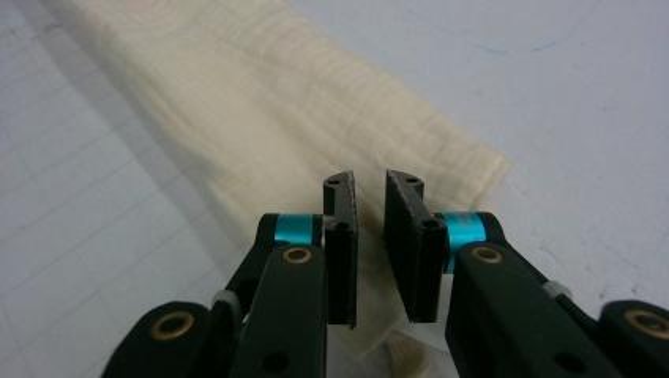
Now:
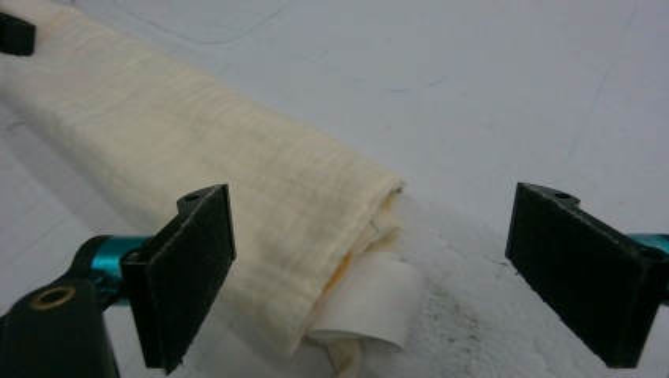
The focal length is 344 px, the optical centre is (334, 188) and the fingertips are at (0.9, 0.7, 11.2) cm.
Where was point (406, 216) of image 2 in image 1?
[495, 202]
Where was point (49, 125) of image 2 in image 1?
[98, 35]
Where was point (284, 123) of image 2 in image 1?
[367, 72]
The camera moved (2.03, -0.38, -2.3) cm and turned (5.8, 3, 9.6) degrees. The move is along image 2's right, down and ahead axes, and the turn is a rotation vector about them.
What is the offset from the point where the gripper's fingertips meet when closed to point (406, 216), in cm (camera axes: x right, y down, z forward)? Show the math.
Same point in image 1: (495, 202)
Lens distortion: small
Without the rotation = (495, 202) rotated by (-5.8, -3, -9.6) degrees = (477, 211)
Shift in x = 477 - 406 = 71 px
Pixels from centre = 477 - 334 = 143 px
Depth = (focal length * move right - pixels from centre * move ahead) / shift = (344 * 2.03 - 143 * (-2.3)) / 71 = (698.32 - (-328.9)) / 71 = 1027.22 / 71 = 14.5 cm
Right of the camera = (x - centre x) * depth / focal length = (406 - 334) * 14.5 / 344 = 3.0 cm
Down from the camera = (y - centre y) * depth / focal length = (216 - 188) * 14.5 / 344 = 1.2 cm
Offset = (right, down, depth) - fingertips = (3.0, 1.2, 14.5) - (0.9, 0.7, 11.2) = (2.1, 0.5, 3.3) cm
Would closing now pinch that exact spot? no
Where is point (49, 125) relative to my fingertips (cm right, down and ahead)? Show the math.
Same point in image 1: (98, 35)
Lens distortion: small, but the parallax is too slight for a reliable depth
Estimated depth ~ 18.1 cm
Right of the camera = (x - centre x) * depth / focal length = (49 - 334) * 18.1 / 344 = -15.0 cm
Down from the camera = (y - centre y) * depth / focal length = (125 - 188) * 18.1 / 344 = -3.3 cm
Offset = (right, down, depth) - fingertips = (-15.0, -3.3, 18.1) - (0.9, 0.7, 11.2) = (-15.9, -4.0, 6.9) cm
Would closing now pinch that exact spot? no
